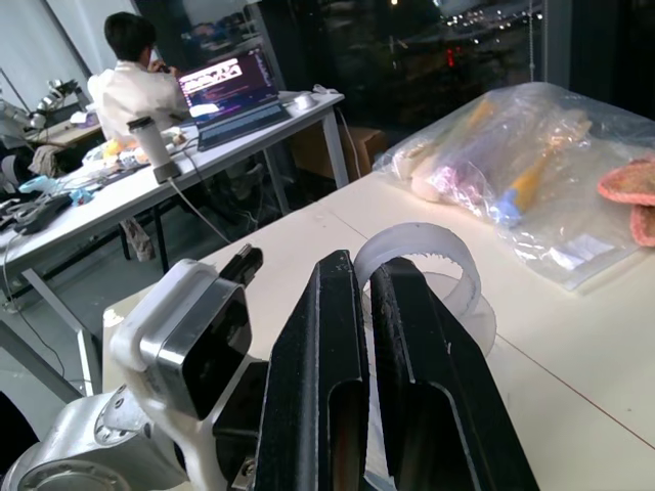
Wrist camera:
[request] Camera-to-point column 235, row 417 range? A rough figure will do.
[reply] approx. 0.16 meters
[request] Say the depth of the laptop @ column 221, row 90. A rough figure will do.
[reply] approx. 1.58 meters
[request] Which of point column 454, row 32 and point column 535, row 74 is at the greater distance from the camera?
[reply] point column 454, row 32
